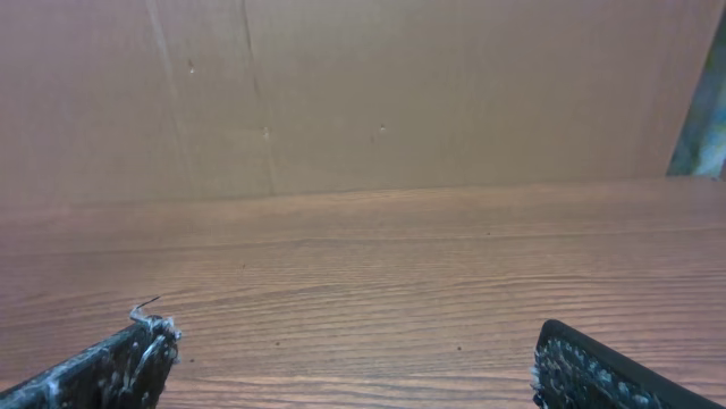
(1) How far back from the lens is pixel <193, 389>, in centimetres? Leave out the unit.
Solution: 30.0
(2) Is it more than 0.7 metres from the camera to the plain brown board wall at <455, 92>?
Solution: No.
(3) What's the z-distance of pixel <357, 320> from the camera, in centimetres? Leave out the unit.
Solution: 35.7
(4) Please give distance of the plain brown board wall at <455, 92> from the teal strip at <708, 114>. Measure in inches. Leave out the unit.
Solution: 15.3
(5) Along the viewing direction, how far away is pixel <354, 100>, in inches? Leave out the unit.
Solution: 22.6
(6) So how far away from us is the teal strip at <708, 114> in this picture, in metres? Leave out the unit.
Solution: 0.558
